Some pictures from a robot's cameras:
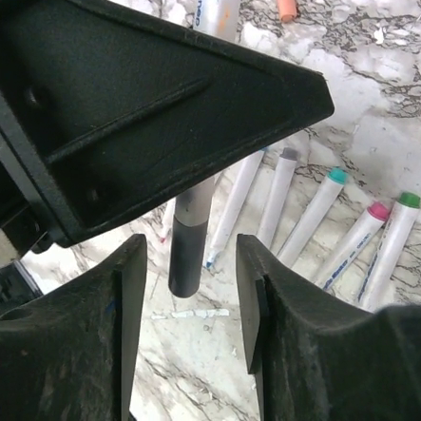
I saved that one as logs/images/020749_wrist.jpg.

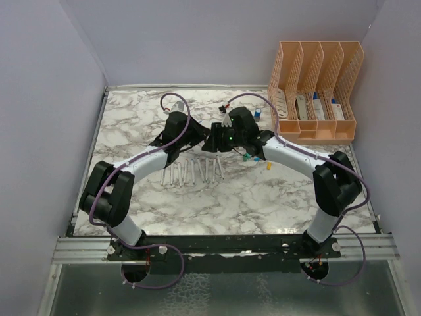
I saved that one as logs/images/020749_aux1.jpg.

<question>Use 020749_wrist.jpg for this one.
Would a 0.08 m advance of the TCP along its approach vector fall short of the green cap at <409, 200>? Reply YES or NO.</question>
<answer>NO.</answer>
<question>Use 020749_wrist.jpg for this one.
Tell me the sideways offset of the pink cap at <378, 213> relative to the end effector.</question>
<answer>Right by 0.109 m.</answer>
